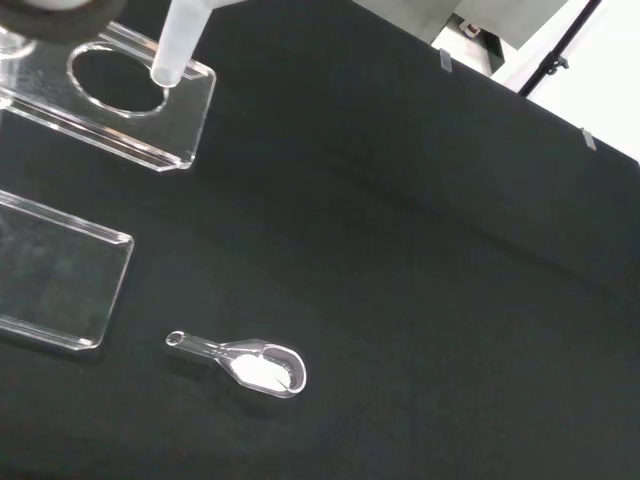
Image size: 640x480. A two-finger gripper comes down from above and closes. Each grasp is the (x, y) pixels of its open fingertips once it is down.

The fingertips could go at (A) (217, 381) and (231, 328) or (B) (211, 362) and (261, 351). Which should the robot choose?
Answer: A

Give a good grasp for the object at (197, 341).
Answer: [[230, 382], [243, 332]]

